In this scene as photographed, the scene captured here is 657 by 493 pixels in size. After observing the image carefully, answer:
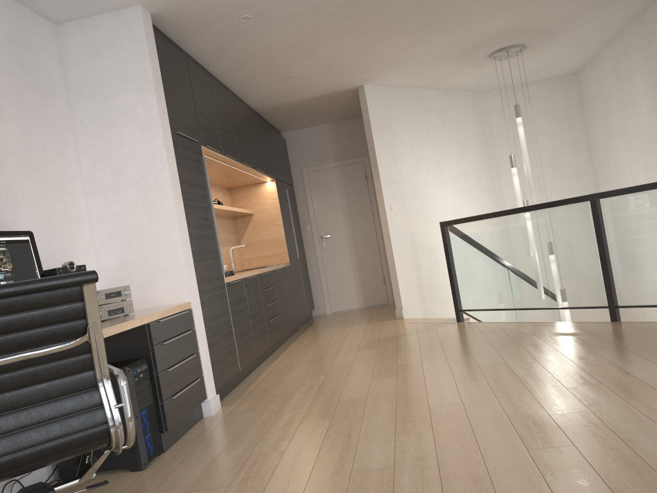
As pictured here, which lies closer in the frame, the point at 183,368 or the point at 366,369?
the point at 183,368

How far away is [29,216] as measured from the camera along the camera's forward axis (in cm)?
315

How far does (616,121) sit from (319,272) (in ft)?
13.9

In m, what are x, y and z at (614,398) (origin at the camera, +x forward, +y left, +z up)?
(2.70, -1.36, -0.72)

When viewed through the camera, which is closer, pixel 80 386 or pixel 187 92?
pixel 80 386

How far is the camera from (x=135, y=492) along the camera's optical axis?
257 cm

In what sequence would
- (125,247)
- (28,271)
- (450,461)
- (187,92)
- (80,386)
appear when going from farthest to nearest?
(187,92) > (125,247) > (28,271) > (450,461) > (80,386)

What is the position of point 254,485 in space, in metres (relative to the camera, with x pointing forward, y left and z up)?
(2.41, 0.31, -1.01)

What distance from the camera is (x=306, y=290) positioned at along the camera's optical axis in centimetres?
780

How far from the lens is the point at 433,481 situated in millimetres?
2147

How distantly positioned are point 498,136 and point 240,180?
145 inches

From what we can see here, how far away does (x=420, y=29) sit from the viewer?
197 inches

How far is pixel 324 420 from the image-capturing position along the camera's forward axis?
3.15 metres

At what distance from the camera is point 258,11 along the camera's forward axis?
13.4ft

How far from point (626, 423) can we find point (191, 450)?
2112mm

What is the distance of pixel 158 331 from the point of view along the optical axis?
3.14 meters

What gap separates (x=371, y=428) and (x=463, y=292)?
2.91 m

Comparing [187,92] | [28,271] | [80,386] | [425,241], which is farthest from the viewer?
[425,241]

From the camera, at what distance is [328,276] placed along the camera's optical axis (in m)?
8.19

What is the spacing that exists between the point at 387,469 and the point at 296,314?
4599 millimetres

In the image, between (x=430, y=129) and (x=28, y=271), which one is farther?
(x=430, y=129)

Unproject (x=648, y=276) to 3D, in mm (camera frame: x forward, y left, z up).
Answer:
(4170, -2344, -219)

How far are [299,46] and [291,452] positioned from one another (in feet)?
11.5
